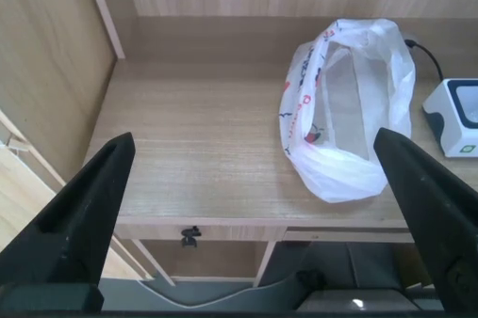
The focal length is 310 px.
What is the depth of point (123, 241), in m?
0.744
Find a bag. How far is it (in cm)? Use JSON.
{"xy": [351, 74], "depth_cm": 57.8}
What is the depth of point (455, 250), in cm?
8.3
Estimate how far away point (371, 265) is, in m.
1.077
